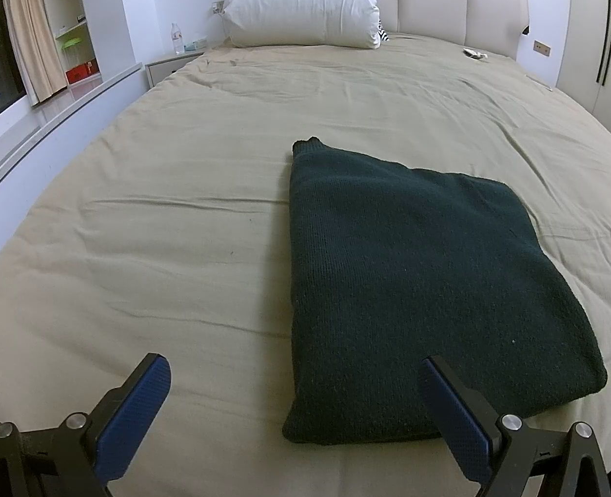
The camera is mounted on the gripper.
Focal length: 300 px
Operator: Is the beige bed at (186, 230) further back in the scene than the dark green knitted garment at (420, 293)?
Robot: yes
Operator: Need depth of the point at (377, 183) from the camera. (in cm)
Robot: 27 cm from the camera.
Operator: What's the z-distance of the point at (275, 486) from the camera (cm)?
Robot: Somewhere near 13 cm.
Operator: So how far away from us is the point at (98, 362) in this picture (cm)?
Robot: It's 18 cm away.
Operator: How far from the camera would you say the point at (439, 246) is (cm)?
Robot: Roughly 22 cm from the viewpoint.
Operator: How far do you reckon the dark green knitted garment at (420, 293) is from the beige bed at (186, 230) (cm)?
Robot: About 21 cm, straight-line.
